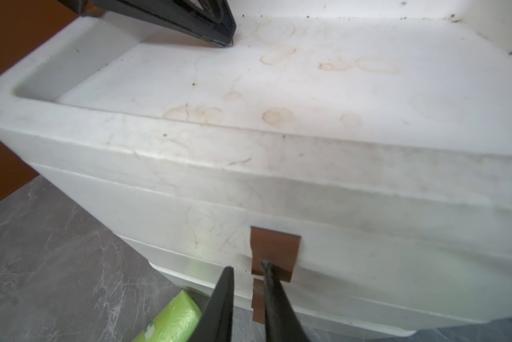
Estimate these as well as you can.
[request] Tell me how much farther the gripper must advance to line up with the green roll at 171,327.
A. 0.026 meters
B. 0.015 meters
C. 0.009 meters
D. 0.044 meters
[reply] D
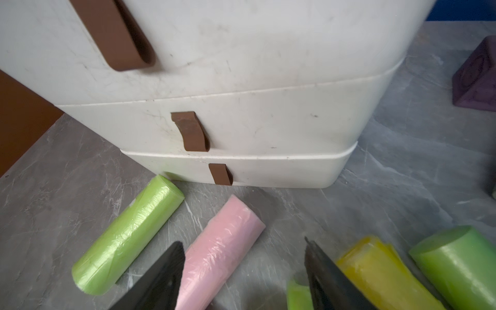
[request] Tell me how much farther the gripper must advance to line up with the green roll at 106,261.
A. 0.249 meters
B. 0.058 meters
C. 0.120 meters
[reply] B
